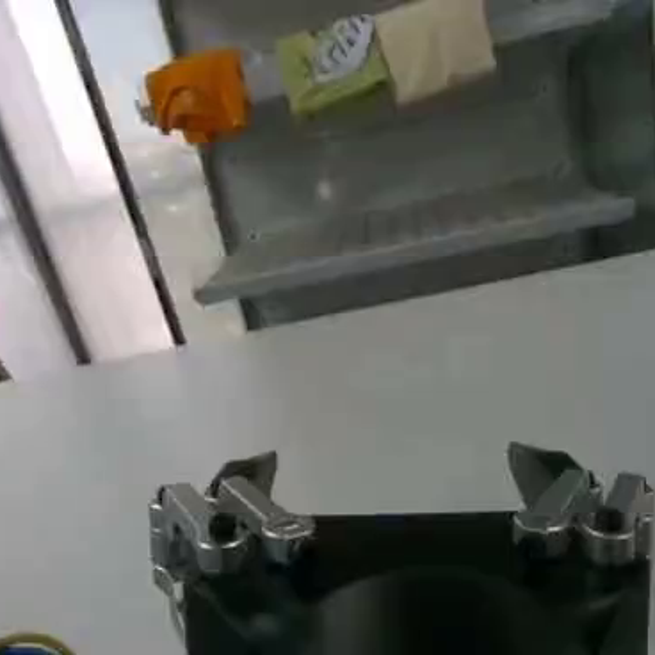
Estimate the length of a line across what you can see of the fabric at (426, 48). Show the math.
Actual span ≈ 18.6 cm
Edges: (386, 60), (488, 32)
Span in the image = √((488 − 386)² + (60 − 32)²) = 106 px
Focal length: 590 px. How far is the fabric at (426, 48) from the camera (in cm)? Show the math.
Depth = focal length × actual span ÷ span in the image = 590 × 18.6 ÷ 106 = 103.5 cm
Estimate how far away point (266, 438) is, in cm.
43.9
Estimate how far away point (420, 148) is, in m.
1.473
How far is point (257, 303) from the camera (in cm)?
158.0
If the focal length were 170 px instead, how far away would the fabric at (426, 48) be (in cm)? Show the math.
Depth = focal length × actual span ÷ span in the image = 170 × 18.6 ÷ 106 = 29.8 cm
